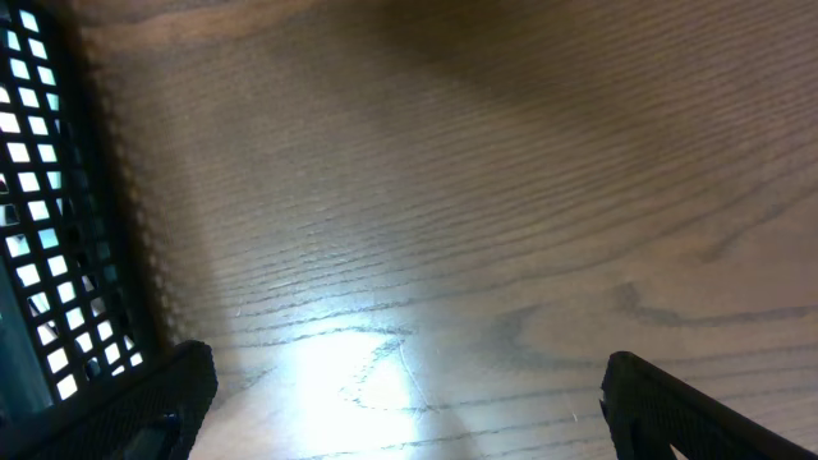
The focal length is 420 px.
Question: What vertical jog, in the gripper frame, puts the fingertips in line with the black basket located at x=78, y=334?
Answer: Down by 4.6 centimeters.

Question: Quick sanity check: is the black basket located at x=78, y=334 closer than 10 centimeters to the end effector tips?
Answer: Nope.

